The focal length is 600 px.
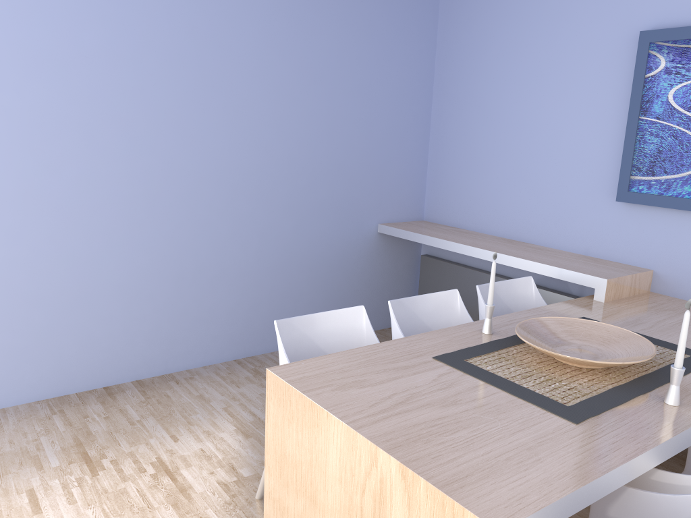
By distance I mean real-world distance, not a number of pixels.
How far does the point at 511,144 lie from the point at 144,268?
246 centimetres

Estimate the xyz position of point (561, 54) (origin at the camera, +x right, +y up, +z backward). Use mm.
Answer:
(1306, 1236, -3612)

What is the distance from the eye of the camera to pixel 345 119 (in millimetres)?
4082

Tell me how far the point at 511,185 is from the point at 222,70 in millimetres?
1992

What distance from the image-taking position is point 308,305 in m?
4.21

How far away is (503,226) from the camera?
4.09m

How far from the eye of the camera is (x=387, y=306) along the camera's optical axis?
4.67m

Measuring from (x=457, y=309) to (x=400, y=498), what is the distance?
58.2 inches

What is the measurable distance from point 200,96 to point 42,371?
1.76 metres

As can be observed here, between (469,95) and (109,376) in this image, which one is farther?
(469,95)

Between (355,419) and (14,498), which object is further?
(14,498)

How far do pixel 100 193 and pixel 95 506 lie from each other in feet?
5.31

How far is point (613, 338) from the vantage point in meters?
2.34

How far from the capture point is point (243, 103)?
142 inches

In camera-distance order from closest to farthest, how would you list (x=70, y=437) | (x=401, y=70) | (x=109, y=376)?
1. (x=70, y=437)
2. (x=109, y=376)
3. (x=401, y=70)

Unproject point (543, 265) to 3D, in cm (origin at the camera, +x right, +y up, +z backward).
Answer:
(110, -4, -331)

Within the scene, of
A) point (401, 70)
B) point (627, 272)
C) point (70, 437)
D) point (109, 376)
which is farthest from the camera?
point (401, 70)

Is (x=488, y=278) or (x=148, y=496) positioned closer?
(x=148, y=496)

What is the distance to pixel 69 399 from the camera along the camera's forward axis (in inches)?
130

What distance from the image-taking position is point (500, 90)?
13.1 ft

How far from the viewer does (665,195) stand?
123 inches

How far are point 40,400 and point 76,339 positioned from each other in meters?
0.37

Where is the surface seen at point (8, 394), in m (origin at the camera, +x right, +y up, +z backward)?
(-1.78, -0.72, -3.16)
